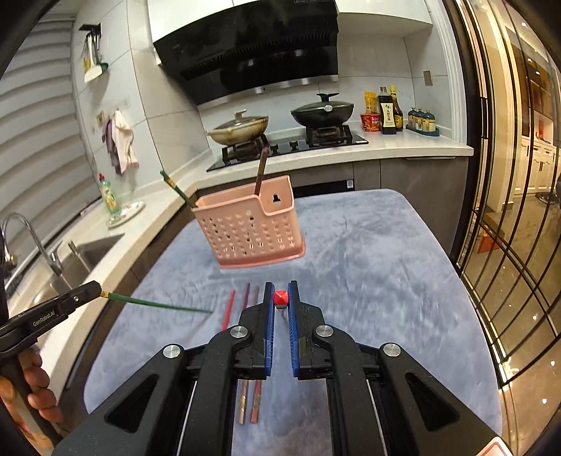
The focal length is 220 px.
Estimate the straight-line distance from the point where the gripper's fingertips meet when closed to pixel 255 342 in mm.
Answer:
54

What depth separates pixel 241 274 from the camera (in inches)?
16.59

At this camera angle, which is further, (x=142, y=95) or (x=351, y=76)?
(x=351, y=76)

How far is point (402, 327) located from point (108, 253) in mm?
732

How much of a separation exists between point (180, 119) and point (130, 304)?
1033 millimetres

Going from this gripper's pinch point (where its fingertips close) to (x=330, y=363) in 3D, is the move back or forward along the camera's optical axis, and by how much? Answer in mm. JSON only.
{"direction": "back", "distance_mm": 66}

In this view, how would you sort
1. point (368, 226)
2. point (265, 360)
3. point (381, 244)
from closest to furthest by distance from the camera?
1. point (265, 360)
2. point (381, 244)
3. point (368, 226)

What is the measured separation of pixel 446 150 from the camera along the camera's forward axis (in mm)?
705

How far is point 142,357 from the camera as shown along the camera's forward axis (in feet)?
0.93

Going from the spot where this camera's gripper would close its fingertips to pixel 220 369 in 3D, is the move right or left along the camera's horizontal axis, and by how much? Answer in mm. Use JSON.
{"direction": "left", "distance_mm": 20}

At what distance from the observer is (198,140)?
1.23 meters

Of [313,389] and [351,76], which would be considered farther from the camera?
[351,76]

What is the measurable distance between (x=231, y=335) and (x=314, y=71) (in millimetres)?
1344

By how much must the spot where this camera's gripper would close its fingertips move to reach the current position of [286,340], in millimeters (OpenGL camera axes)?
(5, -111, -151)

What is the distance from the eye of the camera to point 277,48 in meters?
0.83

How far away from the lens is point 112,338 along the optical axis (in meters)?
0.32

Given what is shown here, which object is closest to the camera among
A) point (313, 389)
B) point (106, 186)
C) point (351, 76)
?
point (313, 389)

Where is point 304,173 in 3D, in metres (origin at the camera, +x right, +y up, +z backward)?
(0.090, 0.251, -0.852)

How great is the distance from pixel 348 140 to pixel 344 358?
3.319 ft

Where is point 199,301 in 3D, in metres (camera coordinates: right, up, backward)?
(-0.158, -0.126, -0.381)

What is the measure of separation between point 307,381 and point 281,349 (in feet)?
0.20

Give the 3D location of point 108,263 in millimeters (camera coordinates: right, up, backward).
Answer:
(-471, -77, -448)

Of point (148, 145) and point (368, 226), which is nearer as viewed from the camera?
point (368, 226)

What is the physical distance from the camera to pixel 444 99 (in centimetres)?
73.2

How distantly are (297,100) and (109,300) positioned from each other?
136.7 centimetres

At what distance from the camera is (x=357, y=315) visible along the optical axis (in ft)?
0.93

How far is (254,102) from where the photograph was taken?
1182 mm
